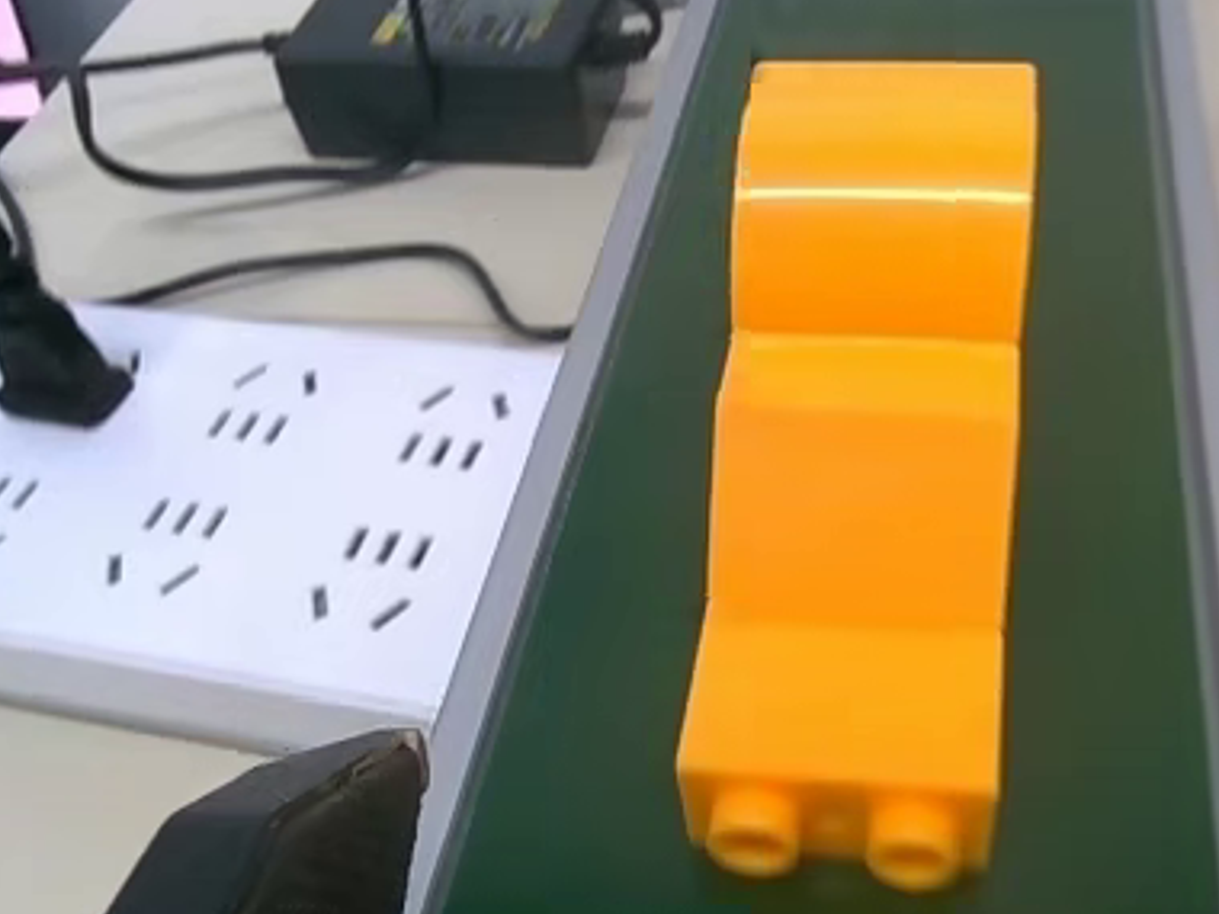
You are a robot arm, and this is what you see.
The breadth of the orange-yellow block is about 2.9 cm.
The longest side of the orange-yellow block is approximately 8.2 cm.
